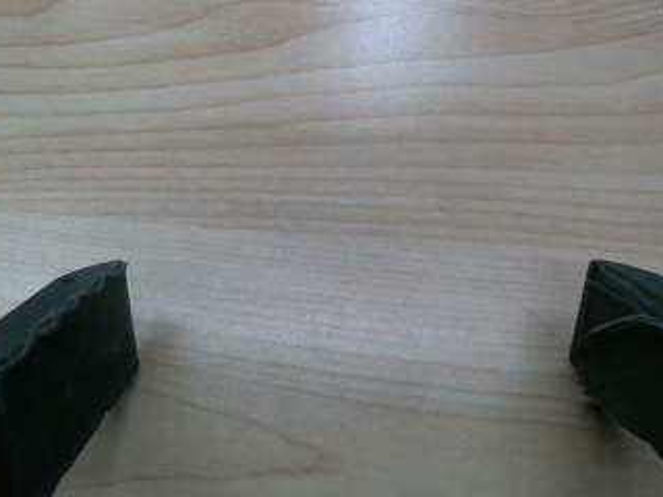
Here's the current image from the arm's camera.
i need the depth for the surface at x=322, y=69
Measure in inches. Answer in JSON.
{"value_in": 5.9}
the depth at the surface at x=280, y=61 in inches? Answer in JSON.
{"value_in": 6.0}
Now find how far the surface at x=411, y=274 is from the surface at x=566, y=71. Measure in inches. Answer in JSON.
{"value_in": 3.5}
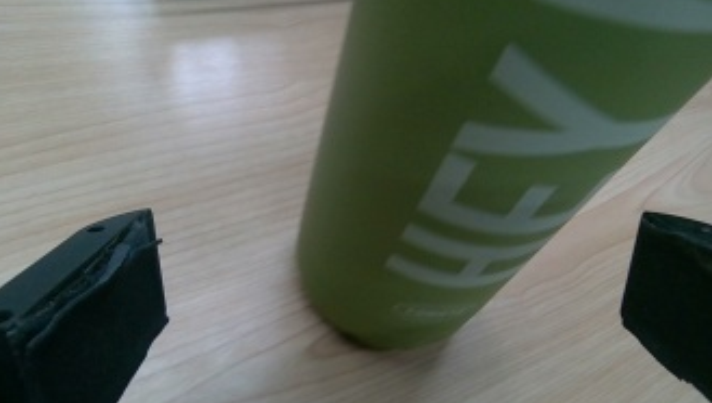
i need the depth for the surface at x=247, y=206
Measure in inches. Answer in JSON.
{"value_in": 7.5}
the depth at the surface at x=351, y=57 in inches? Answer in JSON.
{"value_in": 4.1}
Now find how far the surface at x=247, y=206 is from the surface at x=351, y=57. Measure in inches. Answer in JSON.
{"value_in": 4.1}
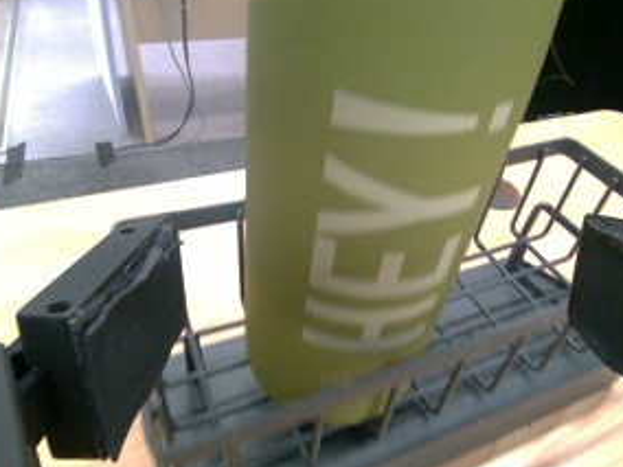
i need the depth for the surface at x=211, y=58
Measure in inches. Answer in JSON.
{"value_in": 79.3}
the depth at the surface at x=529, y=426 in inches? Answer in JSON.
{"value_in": 9.3}
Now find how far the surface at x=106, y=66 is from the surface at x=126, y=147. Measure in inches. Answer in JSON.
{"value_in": 14.0}
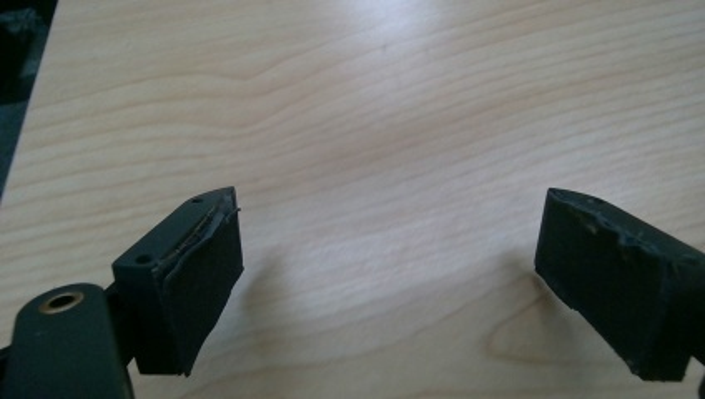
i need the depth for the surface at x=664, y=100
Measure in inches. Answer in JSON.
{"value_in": 5.1}
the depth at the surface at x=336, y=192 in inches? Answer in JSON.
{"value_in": 5.0}
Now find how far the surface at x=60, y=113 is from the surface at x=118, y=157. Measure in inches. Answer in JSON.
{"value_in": 1.7}
